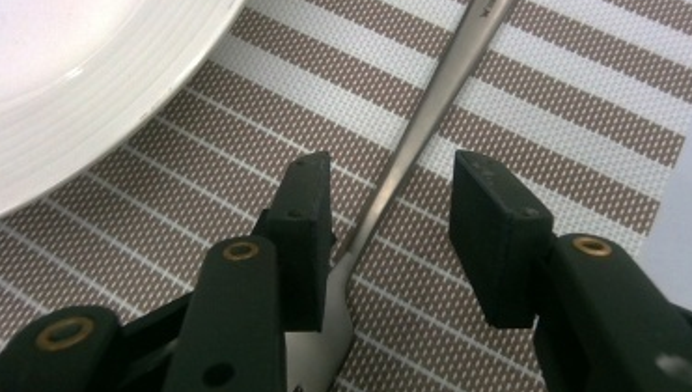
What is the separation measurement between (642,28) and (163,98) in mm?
144

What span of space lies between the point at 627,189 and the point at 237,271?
0.112 meters

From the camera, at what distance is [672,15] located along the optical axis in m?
0.126

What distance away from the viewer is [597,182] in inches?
4.53

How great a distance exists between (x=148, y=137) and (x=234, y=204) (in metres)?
0.035

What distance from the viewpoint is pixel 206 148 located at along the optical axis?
0.125 meters

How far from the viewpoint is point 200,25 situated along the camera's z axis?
95 mm

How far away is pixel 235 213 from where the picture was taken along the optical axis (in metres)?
0.119

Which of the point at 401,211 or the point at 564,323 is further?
the point at 401,211

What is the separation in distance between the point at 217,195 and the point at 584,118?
0.113 m

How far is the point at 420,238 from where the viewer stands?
0.375 feet

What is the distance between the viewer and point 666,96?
4.72 inches

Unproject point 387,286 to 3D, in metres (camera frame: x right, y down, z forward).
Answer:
(0.011, 0.025, 0.112)

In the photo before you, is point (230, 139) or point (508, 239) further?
point (230, 139)

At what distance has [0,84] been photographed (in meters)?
0.127

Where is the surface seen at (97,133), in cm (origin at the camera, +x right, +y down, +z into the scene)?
(-5.4, -1.4, 9.0)

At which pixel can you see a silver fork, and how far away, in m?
[435, 111], 0.122 m
